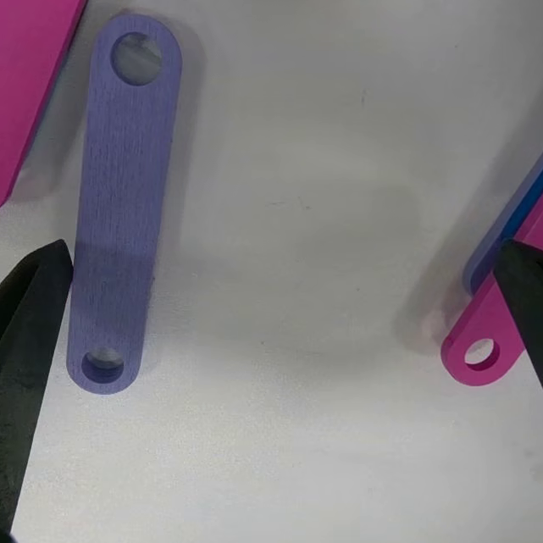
More than 3 centimetres wide: is that true of the short purple strip near (120, 208)? (yes/no)
Answer:
no
Please, the length of the short purple strip near (120, 208) (centimetres)? No need to be exact. Say it as you would aloud.
Answer:
nine centimetres
What's the distance from my viewpoint to the short purple strip near (120, 208) (centimetres)? No need to be exact. Say it as you would aloud.
Answer:
twelve centimetres
